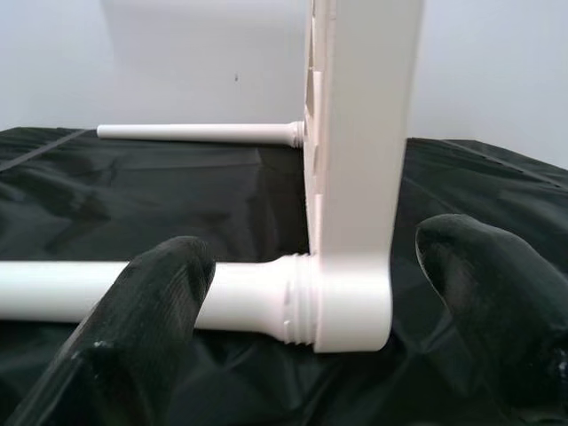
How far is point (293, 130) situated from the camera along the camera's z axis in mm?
566

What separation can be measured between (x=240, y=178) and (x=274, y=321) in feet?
1.004

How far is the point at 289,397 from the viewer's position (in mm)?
164

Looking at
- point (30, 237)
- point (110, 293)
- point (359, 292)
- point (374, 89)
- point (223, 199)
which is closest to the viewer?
point (110, 293)

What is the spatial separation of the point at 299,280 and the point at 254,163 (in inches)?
14.73

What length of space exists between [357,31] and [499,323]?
83 mm

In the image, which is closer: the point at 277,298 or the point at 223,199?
the point at 277,298

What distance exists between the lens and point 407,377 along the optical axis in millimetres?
183

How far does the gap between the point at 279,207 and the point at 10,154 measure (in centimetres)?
42.7

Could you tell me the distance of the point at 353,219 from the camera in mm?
145

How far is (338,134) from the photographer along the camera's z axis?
0.120m

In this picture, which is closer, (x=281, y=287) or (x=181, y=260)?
(x=181, y=260)

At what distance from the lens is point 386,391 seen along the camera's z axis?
0.179 meters

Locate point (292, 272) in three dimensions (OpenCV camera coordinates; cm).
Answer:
(0.3, 2.8, 16.2)

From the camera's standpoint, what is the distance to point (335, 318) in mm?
151

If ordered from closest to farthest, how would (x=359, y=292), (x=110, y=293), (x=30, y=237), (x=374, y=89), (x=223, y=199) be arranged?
(x=110, y=293), (x=374, y=89), (x=359, y=292), (x=30, y=237), (x=223, y=199)

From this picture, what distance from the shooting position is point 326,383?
17.0cm

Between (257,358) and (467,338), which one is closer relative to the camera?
(467,338)

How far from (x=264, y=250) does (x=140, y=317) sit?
0.201 meters

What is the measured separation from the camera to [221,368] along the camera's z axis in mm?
168

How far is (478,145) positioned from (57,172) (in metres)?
0.697

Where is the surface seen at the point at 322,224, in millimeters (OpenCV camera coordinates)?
(15, 6, 148)

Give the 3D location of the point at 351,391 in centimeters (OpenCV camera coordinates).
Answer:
(3.2, 8.9, 17.4)
